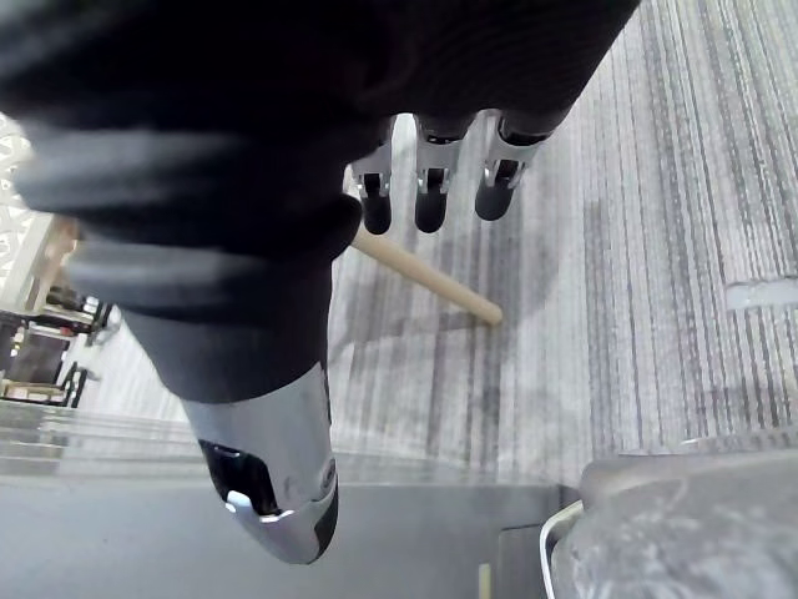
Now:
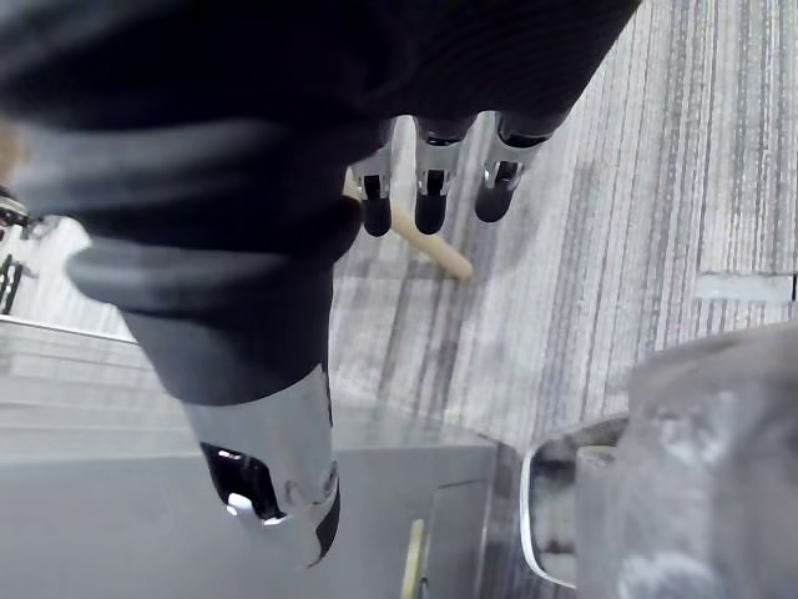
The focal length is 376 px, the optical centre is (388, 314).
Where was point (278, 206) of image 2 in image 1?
on the gripper
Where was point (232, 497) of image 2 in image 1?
on the gripper
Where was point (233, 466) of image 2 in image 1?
on the gripper
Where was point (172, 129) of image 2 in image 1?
on the gripper
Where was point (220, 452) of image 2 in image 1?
on the gripper
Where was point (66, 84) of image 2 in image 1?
on the gripper
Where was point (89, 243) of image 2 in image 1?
on the gripper
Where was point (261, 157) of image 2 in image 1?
on the gripper
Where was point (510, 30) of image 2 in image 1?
on the gripper
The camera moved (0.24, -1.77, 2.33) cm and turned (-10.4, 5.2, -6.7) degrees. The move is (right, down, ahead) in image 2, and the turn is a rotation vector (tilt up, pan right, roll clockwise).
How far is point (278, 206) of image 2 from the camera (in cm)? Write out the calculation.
Match in image 1: it moves with the camera, so can't triangulate
Estimated depth ≈ 5.2 cm
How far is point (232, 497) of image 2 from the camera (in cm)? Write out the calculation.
Match in image 1: it moves with the camera, so can't triangulate
Estimated depth ≈ 7.2 cm
